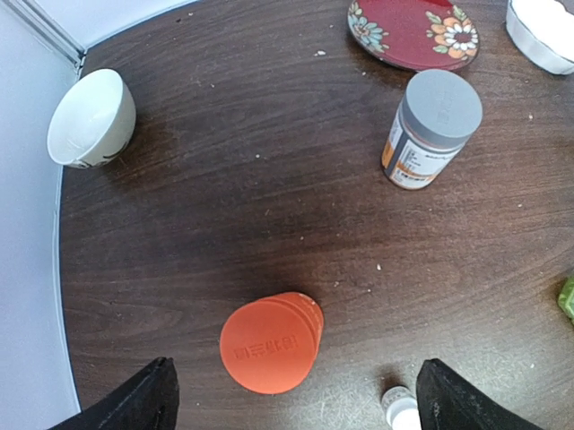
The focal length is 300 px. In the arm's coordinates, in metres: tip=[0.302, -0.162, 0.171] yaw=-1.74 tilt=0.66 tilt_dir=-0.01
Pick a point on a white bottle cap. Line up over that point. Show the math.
White bottle cap: at (399, 403)
Spot straight below the gripper: (311, 351)
Offset right in the image ≈ 0.063 m
Offset up in the image ≈ -0.059 m
Image right, in the arm's axes = (cos(yaw), sin(yaw)) = (cos(-1.74), sin(-1.74)) = (-0.168, -0.986)
Image up, in the arm's axes = (-sin(yaw), cos(yaw)) = (0.986, -0.168)
Move = offset right * image right + offset up * image up = 0.063 * (-0.168, -0.986) + (-0.059) * (0.986, -0.168) = (-0.069, -0.052) m
New position = tip + move = (0.302, -0.162) + (-0.069, -0.052) = (0.233, -0.214) m
Distance to move = sqrt((-0.069)^2 + (-0.052)^2) = 0.086 m
Lined up to begin with (within 0.02 m)? 0.086 >= 0.02, so no
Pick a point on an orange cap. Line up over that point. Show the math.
Orange cap: at (272, 335)
Spot straight below the gripper: (311, 351)
Offset right in the image ≈ -0.021 m
Offset up in the image ≈ 0.008 m
Image right, in the arm's axes = (cos(yaw), sin(yaw)) = (cos(-1.74), sin(-1.74)) = (-0.168, -0.986)
Image up, in the arm's axes = (-sin(yaw), cos(yaw)) = (0.986, -0.168)
Move = offset right * image right + offset up * image up = -0.021 * (-0.168, -0.986) + 0.008 * (0.986, -0.168) = (0.011, 0.019) m
New position = tip + move = (0.302, -0.162) + (0.011, 0.019) = (0.313, -0.143) m
Distance to move = sqrt(0.011^2 + 0.019^2) = 0.022 m
Lined up to begin with (within 0.02 m)? 0.022 >= 0.02, so no
